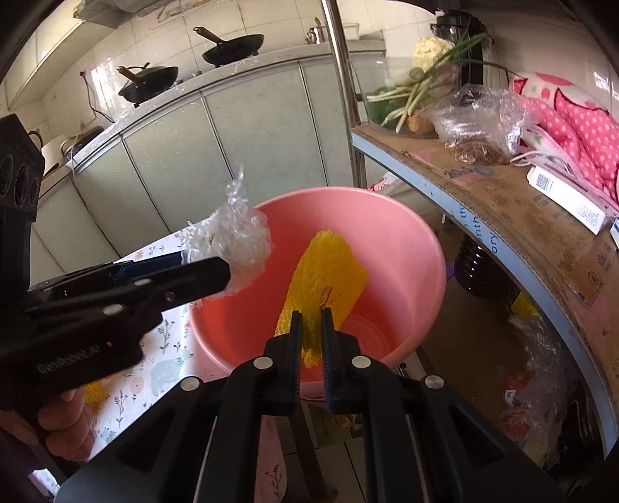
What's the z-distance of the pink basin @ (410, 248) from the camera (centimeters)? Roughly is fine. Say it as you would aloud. twenty-two centimetres
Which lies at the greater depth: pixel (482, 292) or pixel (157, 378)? pixel (482, 292)
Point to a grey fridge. grey fridge not visible
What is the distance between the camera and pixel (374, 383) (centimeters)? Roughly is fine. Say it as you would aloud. seven centimetres
